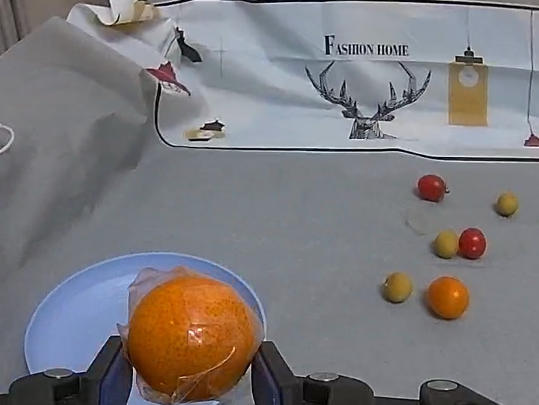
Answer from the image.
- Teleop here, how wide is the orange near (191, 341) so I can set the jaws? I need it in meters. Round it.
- ~0.03 meters
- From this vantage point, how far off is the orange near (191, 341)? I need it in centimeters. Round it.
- ~12 centimeters
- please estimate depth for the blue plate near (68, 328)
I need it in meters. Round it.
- ~0.45 meters
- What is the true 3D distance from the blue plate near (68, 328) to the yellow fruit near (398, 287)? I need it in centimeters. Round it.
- ~29 centimeters
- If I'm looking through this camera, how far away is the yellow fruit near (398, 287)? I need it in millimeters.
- ~455 millimeters
